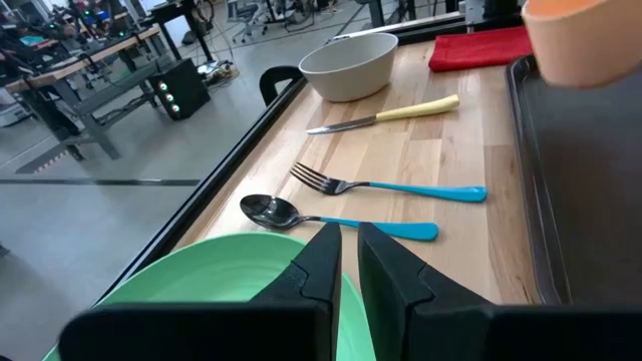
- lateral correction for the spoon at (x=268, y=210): Left
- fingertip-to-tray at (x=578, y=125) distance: 13.3 in
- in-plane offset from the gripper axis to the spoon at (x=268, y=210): 2.6 in left, then 3.3 in down
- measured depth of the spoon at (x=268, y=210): 13.1 in
